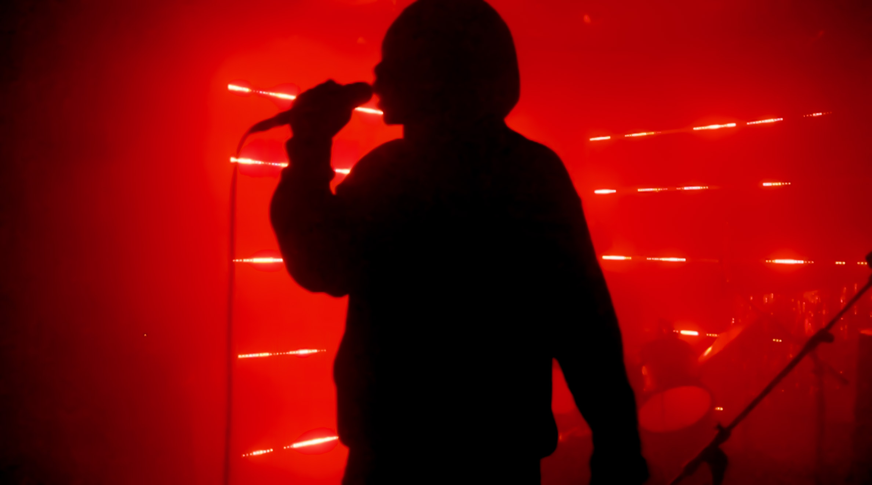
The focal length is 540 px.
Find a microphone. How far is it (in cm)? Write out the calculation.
Pixel: (283, 118)
Endpoints: (236, 146), (370, 90)
Apparent size = √((370 - 236)² + (146 - 90)²) = 145 px
Real size ≈ 25.0 cm
Distance from the camera = focal length × real size / apparent size = 540 × 25.0 / 145 = 93.1 cm
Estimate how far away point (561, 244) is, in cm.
91.6
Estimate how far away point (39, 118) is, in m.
1.391
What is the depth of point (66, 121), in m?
1.433
